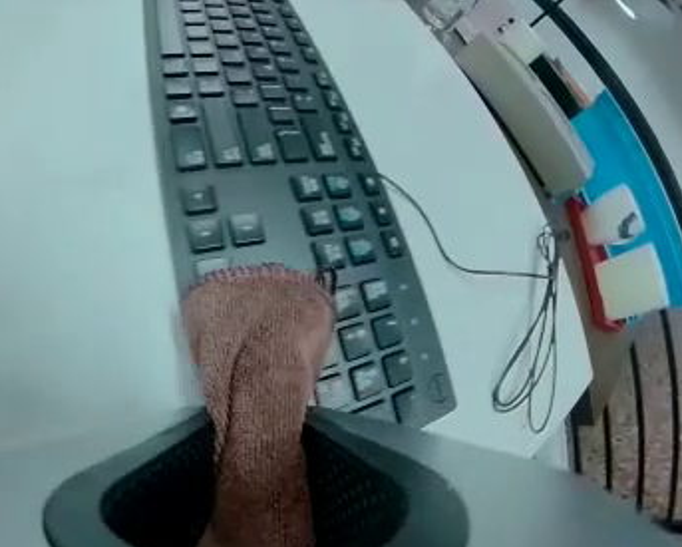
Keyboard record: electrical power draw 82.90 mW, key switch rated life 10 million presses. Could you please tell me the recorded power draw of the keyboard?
The recorded power draw of the keyboard is 82.90 mW.
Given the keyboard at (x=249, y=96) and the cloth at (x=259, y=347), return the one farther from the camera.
the keyboard
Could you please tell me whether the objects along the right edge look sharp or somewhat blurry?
They look somewhat blurry.
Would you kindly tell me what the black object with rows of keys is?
It is a computer keyboard.
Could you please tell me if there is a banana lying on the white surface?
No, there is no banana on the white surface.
